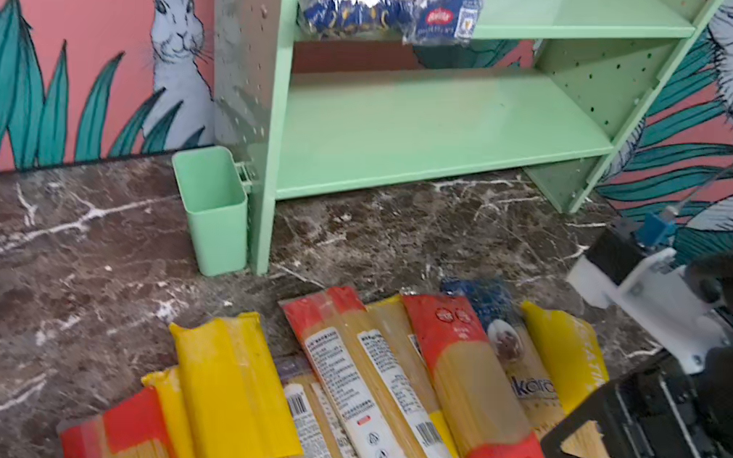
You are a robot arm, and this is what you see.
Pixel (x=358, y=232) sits 0.657 m from the camera.
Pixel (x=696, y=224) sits 0.793 m from the camera.
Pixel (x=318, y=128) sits 0.572 m from the camera.
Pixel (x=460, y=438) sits 0.433 m from the camera.
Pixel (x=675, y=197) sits 0.817 m from the camera.
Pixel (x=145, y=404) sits 0.399 m from the camera.
